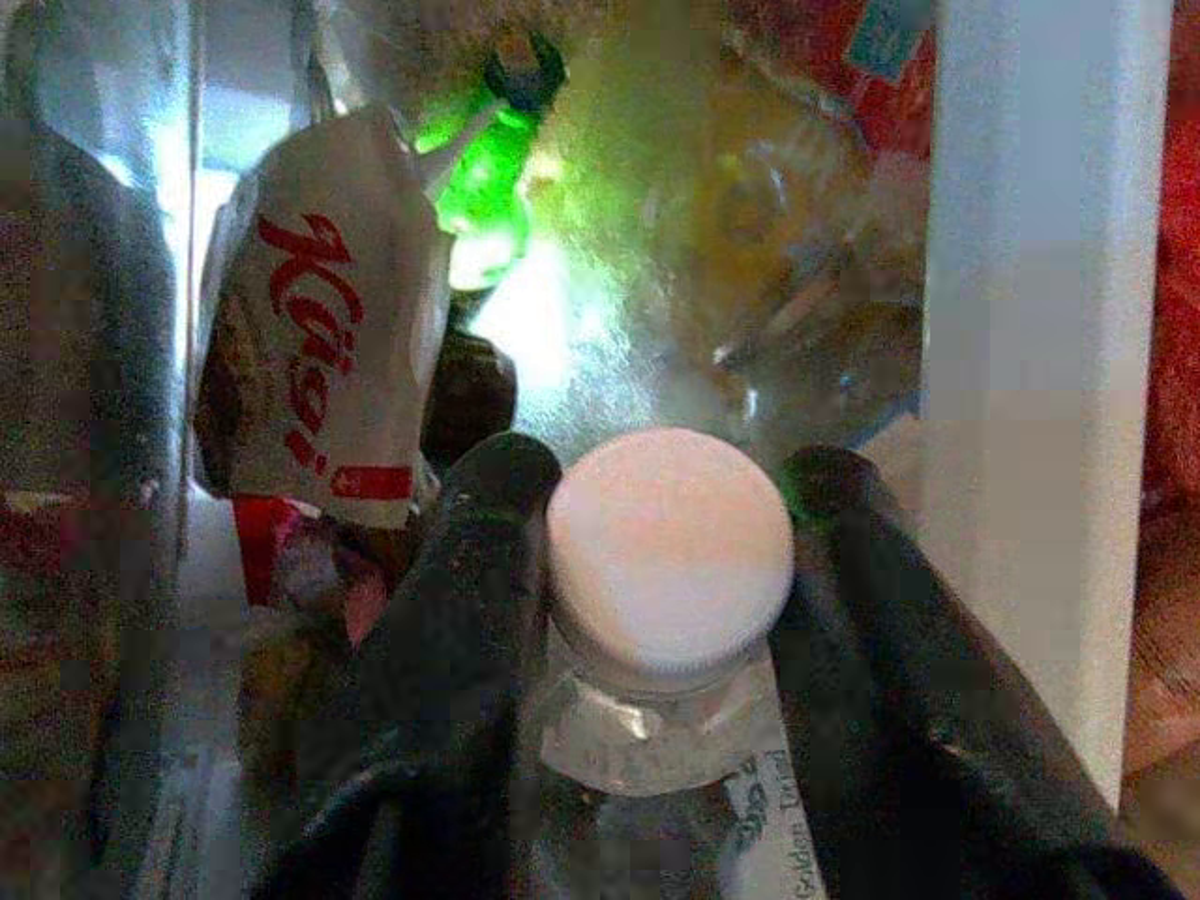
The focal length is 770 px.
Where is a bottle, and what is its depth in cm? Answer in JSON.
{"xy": [664, 779], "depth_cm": 11.2}
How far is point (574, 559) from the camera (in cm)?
8.2
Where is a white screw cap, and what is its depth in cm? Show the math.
Position in the image: (672, 552)
Opposite edges: (663, 430), (681, 690)
Apparent span = √((681 - 663)² + (690 - 430)²) = 261 px
Real span ≈ 2.9 cm
Depth = focal length × real span / apparent span = 770 × 2.9 / 261 = 8.6 cm
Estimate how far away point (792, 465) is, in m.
0.094
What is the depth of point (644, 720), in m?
0.104
